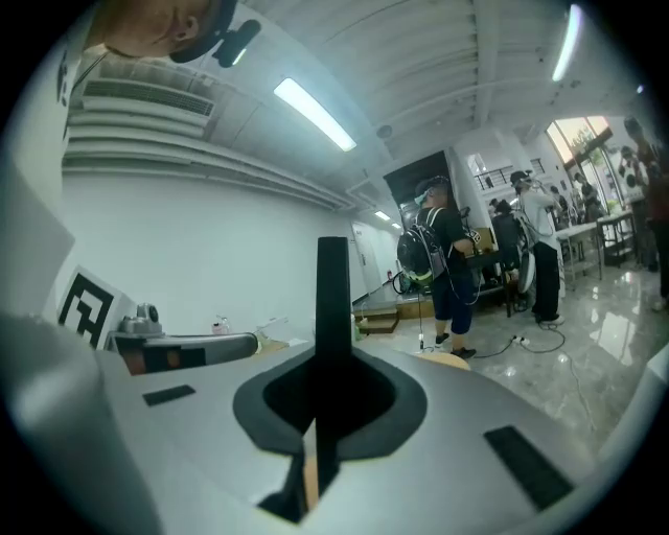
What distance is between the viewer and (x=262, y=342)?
1068 millimetres

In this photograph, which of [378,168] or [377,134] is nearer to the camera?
[377,134]

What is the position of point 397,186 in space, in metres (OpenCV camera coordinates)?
(1.302, -1.614, 2.911)

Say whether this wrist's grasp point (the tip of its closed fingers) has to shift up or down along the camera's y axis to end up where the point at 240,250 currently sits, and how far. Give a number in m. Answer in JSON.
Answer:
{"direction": "up", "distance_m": 0.226}

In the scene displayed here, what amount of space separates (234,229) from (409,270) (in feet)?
6.071

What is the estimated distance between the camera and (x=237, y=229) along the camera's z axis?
1680mm

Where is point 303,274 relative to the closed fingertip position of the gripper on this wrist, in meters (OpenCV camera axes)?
(-0.452, 0.084, 2.244)

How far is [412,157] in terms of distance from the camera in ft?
6.991

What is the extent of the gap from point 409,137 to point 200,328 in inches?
141.72

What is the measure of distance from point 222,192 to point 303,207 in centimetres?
140.2

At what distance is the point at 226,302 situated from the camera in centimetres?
140.9

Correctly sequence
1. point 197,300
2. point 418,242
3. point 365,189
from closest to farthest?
point 418,242 < point 197,300 < point 365,189

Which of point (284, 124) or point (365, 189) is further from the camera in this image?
point (365, 189)

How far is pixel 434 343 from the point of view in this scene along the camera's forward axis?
1.499 metres

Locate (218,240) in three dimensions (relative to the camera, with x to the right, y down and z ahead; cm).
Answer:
(-124.5, -26.4, 148.0)

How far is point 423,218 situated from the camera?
1089 millimetres

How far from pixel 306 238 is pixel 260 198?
96.0 cm

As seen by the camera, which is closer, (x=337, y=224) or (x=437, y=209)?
(x=437, y=209)

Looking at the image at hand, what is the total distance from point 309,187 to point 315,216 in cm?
59.2

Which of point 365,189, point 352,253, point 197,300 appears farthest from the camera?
point 352,253

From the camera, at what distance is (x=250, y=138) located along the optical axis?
143.7 centimetres

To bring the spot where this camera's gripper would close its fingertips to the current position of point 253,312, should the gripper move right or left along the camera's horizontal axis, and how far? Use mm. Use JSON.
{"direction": "left", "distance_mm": 887}

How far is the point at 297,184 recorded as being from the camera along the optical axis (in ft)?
7.341

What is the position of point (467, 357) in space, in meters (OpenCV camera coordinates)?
(1.215, 0.844, 1.055)

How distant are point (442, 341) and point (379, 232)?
4.809 metres

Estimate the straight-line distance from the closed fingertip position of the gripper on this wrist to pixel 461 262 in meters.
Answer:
1.267

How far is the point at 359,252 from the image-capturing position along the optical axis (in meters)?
4.015
